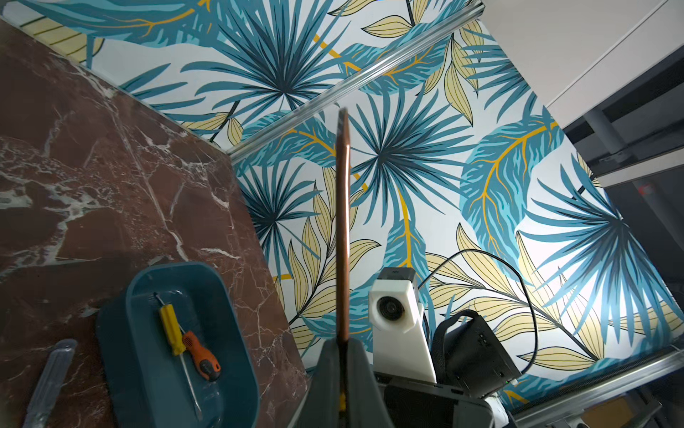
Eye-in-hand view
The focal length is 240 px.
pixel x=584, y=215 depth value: 64.5 centimeters.
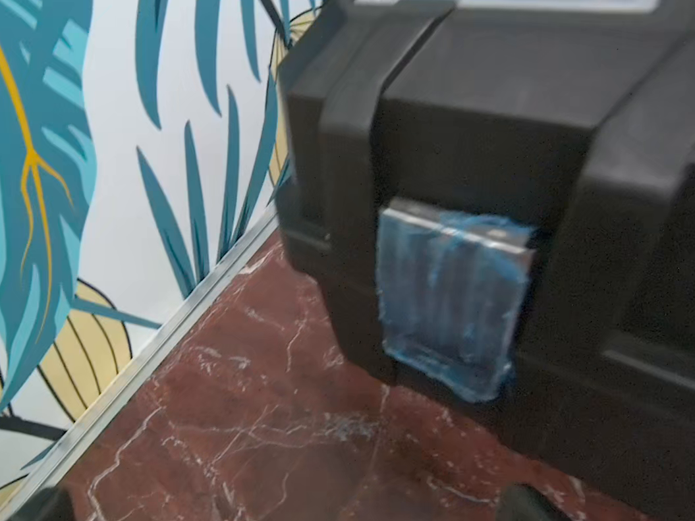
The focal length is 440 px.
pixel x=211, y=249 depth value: 37.8 centimeters.
